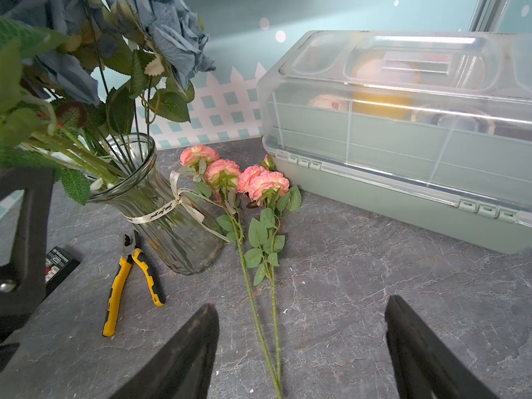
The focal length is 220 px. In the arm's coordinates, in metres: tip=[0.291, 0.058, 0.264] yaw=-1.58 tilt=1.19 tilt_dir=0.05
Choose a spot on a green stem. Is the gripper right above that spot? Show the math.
Green stem: at (239, 243)
Where the gripper would land: (327, 377)
Gap right in the picture ≈ -0.141 m
Gap up in the picture ≈ 0.178 m
Picture right, in the arm's axes = (cos(yaw), sin(yaw)) = (cos(-1.58), sin(-1.58)) = (-0.009, -1.000)
Picture up, in the arm's axes = (-sin(yaw), cos(yaw)) = (1.000, -0.009)
Move = gap right × picture right + gap up × picture up = -0.141 × (-0.009, -1.000) + 0.178 × (1.000, -0.009) = (0.179, 0.139) m
New position = tip + move = (0.291, 0.058) + (0.179, 0.139) = (0.470, 0.197) m
Length of the move = √(0.179² + 0.139²) = 0.227 m
Lined up (within 0.02 m)? 0.227 ≥ 0.02, so no
